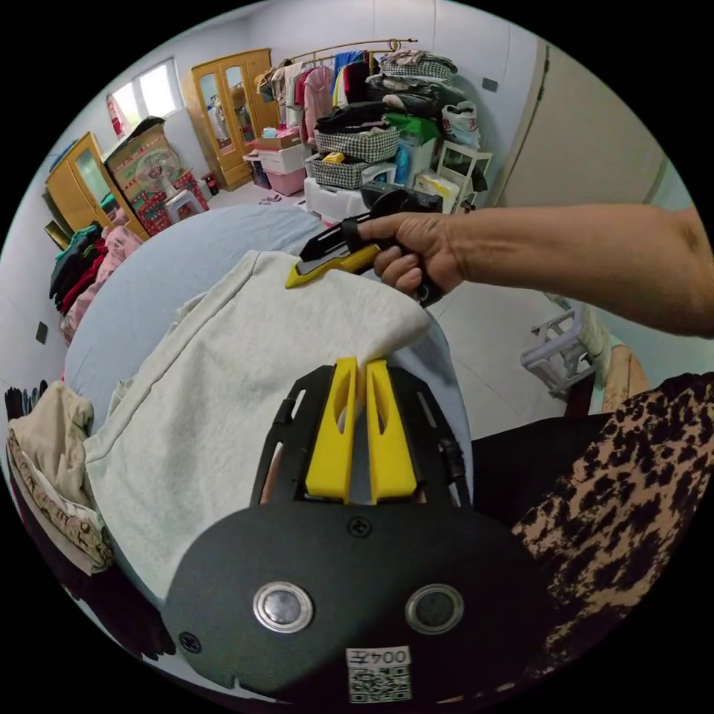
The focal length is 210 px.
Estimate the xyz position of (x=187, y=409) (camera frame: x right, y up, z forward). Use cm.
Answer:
(-23.6, -6.3, 22.6)

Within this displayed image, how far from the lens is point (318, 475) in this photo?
0.209 ft

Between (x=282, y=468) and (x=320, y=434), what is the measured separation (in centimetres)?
2.0

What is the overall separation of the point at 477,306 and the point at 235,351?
1463mm

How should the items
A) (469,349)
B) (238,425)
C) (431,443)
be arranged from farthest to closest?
(469,349), (238,425), (431,443)

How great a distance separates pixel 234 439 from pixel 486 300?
1.593 meters

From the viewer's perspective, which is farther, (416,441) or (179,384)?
(179,384)

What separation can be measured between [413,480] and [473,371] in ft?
4.049

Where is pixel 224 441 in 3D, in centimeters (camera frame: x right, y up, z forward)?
(-17.1, -9.9, 22.4)

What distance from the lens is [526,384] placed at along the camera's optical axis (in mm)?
1064

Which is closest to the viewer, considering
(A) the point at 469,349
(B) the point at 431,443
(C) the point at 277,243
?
(B) the point at 431,443

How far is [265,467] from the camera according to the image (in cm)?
6.5

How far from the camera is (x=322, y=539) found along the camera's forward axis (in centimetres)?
4.3

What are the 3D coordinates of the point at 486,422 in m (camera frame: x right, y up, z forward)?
(0.708, -0.324, 1.004)

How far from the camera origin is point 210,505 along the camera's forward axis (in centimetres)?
18.7

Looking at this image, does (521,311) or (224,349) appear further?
(521,311)

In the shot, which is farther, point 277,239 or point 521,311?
point 521,311

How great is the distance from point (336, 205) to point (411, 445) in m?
1.444

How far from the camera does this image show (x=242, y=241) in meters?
0.356

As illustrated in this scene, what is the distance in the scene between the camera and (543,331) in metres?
1.061

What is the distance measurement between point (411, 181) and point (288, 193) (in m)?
1.410

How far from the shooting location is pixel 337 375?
0.348 ft

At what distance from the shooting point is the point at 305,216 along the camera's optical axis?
0.386 m
